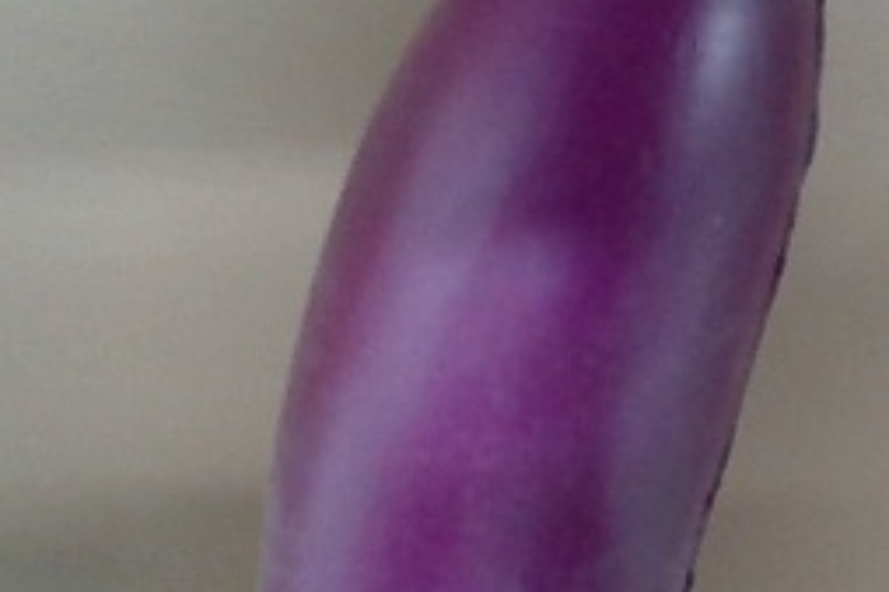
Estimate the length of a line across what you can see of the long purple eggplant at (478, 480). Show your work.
Physical size ≈ 3.9 cm
Edge pixels: (281, 434), (696, 532)
Size in the image = √((696 − 281)² + (532 − 434)²) = 426 px
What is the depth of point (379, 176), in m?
0.118
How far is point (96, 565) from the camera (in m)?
0.245
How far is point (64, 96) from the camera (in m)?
0.215
